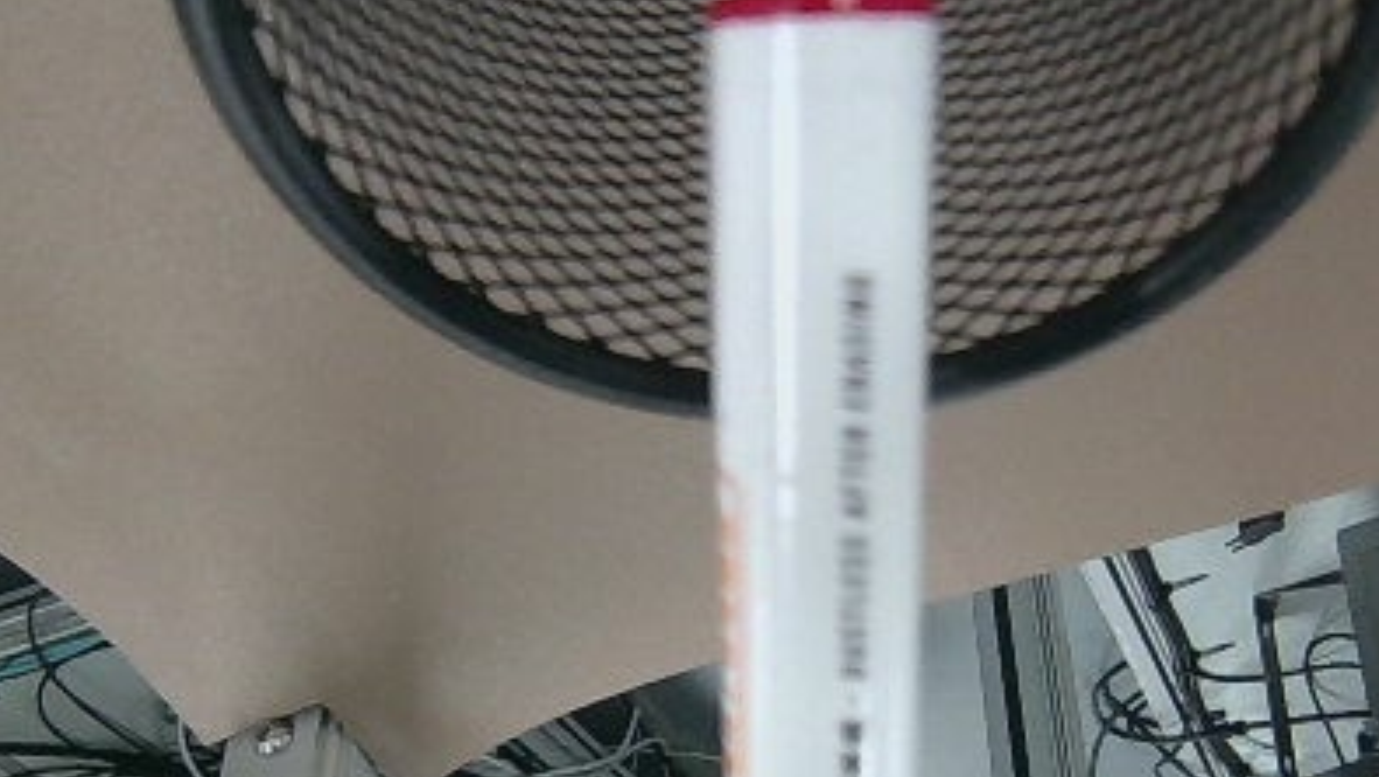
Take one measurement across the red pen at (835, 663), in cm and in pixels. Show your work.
Real size ≈ 1.3 cm
Edges: (722, 663), (918, 663)
Size in pixels = 918 - 722 = 196 px
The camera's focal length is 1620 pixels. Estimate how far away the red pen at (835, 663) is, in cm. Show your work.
Distance = focal length · real size / size in pixels = 1620 · 1.3 / 196 = 10.7 cm
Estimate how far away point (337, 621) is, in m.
0.349
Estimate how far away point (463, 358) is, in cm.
28.9
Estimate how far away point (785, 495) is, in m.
0.104
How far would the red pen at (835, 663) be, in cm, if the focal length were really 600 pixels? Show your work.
Distance = focal length · real size / size in pixels = 600 · 1.3 / 196 = 4.0 cm
